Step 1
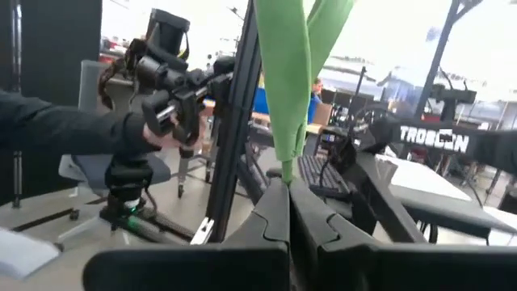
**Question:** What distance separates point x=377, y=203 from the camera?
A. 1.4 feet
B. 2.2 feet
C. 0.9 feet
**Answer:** A. 1.4 feet

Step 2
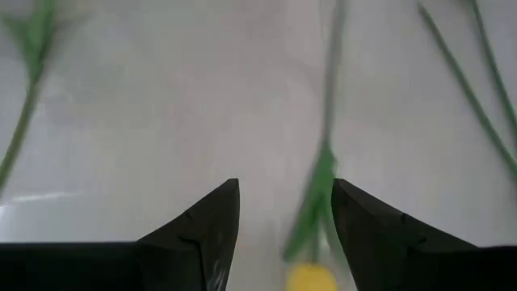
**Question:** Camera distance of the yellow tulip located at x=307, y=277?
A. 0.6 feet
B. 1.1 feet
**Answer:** A. 0.6 feet

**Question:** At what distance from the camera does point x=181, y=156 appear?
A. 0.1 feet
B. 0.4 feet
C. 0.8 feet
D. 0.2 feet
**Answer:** C. 0.8 feet

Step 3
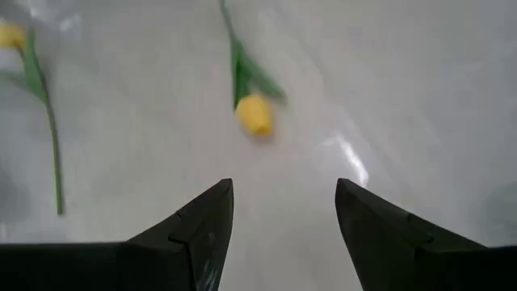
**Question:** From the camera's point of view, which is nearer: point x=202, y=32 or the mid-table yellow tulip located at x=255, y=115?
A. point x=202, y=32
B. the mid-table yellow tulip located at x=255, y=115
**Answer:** B. the mid-table yellow tulip located at x=255, y=115

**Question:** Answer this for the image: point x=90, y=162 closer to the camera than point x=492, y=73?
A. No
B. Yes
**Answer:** A. No

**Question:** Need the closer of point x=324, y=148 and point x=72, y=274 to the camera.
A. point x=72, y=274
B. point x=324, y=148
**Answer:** A. point x=72, y=274

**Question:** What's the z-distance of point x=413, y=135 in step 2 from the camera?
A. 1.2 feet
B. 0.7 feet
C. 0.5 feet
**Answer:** B. 0.7 feet

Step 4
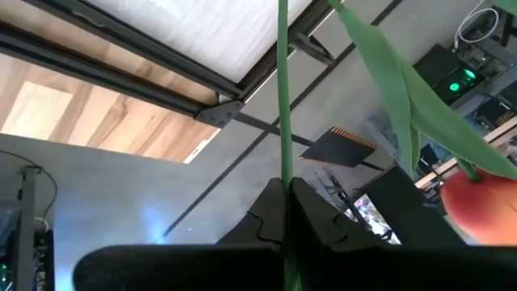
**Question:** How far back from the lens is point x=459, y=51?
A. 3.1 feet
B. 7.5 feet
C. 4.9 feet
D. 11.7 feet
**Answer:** B. 7.5 feet

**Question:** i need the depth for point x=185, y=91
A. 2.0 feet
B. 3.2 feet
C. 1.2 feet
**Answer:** C. 1.2 feet

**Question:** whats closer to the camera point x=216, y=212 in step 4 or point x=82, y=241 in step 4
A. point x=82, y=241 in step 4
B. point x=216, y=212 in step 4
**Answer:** A. point x=82, y=241 in step 4

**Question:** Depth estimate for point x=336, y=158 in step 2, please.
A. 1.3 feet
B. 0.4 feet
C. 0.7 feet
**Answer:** C. 0.7 feet

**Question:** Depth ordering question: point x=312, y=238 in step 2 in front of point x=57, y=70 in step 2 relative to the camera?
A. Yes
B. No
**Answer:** A. Yes

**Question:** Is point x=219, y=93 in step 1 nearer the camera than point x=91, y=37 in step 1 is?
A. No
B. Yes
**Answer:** B. Yes

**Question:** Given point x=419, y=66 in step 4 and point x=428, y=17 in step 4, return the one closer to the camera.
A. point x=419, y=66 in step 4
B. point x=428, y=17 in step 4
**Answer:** B. point x=428, y=17 in step 4

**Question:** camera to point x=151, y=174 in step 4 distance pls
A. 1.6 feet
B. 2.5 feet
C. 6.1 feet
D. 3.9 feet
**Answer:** C. 6.1 feet

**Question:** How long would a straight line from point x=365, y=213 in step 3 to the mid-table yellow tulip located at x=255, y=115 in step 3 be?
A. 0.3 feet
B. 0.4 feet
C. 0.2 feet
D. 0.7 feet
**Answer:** D. 0.7 feet

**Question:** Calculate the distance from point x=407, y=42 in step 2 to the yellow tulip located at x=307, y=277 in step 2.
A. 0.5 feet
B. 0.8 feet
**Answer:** B. 0.8 feet

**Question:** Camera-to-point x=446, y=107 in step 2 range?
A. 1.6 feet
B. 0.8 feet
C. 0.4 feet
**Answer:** B. 0.8 feet

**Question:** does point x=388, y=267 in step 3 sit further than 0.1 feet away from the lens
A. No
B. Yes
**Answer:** B. Yes

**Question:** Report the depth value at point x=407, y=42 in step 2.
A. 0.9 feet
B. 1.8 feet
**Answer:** A. 0.9 feet

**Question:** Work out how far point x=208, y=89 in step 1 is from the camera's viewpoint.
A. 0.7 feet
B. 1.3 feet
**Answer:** B. 1.3 feet

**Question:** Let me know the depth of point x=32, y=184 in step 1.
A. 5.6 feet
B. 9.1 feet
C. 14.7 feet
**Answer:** A. 5.6 feet

